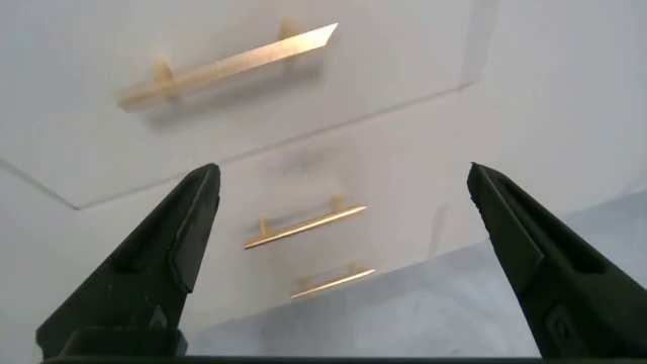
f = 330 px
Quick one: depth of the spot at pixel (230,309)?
20.7in.
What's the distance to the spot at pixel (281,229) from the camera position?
14.2in.
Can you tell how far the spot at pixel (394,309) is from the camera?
27.8in.
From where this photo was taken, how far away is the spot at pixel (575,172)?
18.5in.
